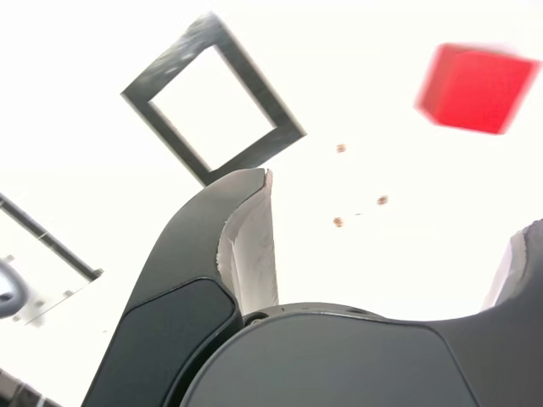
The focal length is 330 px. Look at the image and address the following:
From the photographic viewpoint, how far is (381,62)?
0.694 ft

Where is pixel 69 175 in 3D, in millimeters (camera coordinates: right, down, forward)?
(-176, -26, 290)

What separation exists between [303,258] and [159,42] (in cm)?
20.5

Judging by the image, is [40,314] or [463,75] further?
[40,314]

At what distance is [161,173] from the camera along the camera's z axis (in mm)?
276

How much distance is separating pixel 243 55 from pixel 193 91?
45 millimetres

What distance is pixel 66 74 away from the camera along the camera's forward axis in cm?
24.4

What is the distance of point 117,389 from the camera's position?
0.06 m

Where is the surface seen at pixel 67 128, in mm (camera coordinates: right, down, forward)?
(-164, -61, 267)

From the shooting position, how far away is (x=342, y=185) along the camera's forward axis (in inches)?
10.16

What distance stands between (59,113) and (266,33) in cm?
17.6

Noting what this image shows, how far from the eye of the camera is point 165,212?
0.970 ft

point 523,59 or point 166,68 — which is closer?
point 523,59

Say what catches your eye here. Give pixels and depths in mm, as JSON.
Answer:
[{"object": "blurred red cube", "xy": [477, 88], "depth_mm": 176}]

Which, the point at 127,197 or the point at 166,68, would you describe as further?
the point at 127,197

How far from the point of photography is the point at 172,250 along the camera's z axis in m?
0.08

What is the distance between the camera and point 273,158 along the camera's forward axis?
0.26m

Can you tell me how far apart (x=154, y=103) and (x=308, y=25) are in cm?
12.2
